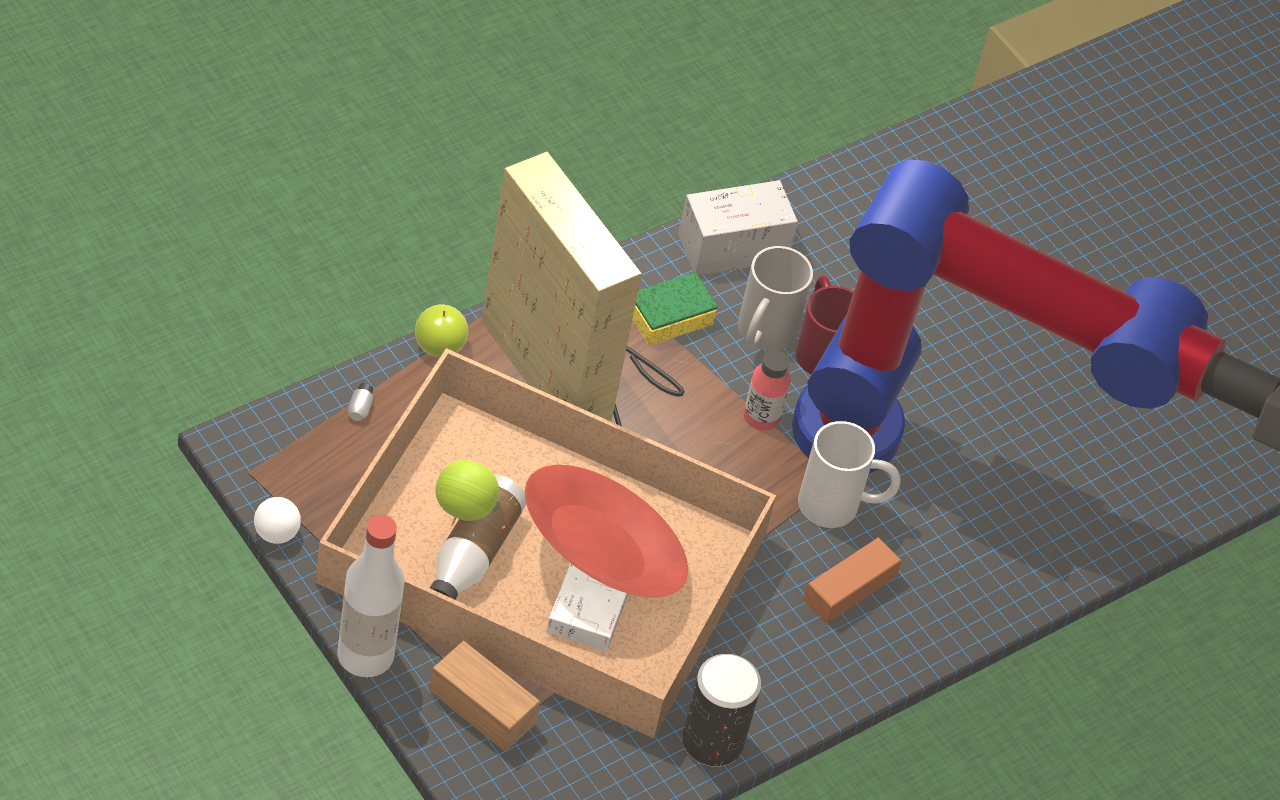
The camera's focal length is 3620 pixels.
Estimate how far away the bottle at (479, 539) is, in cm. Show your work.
Actual size ≈ 5.2 cm
Endpoints: (456, 525), (498, 550)
Size in pixels = √((498 - 456)² + (550 - 525)²) = 49 px
Distance = focal length · actual size / size in pixels = 3620 · 5.2 / 49 = 384.2 cm
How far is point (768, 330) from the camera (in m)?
4.108
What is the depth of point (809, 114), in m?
5.626
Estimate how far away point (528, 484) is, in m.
3.867
